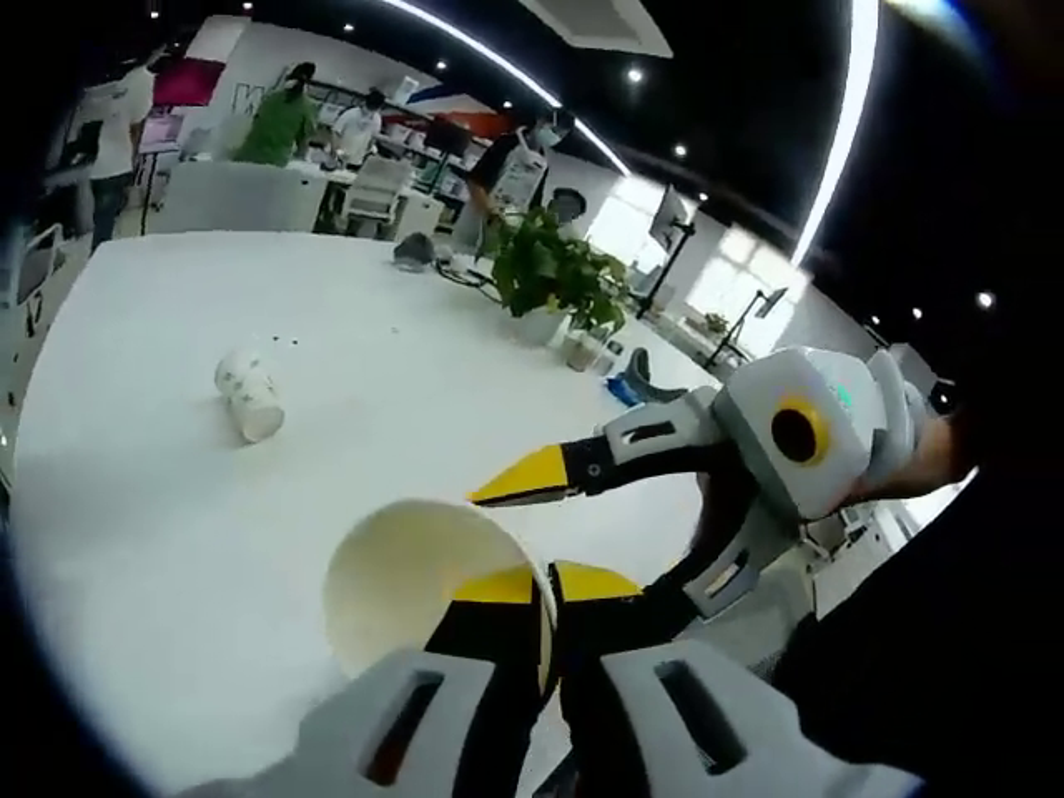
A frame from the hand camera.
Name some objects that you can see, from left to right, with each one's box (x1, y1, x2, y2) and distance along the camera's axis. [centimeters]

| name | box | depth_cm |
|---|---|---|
| white office chair | [342, 156, 414, 234] | 229.6 |
| black monitor | [424, 118, 472, 156] | 297.8 |
| green potted plant | [485, 208, 627, 342] | 71.6 |
| blue and gray object | [607, 347, 687, 407] | 83.0 |
| black monitor | [650, 186, 688, 253] | 191.3 |
| green potted plant | [692, 313, 730, 337] | 387.4 |

